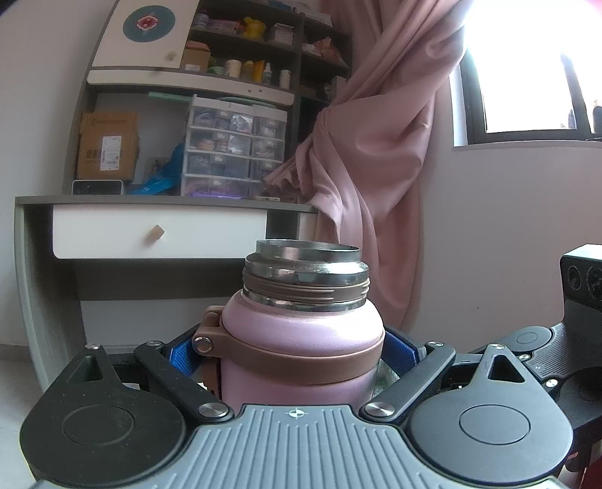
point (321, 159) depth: 95.4 centimeters
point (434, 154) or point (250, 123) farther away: Point (250, 123)
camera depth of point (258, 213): 73.2 centimeters
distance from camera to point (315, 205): 79.3 centimeters
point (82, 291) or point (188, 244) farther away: Point (82, 291)
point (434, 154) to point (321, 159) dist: 39.1 centimeters
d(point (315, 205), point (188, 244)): 36.4 centimeters
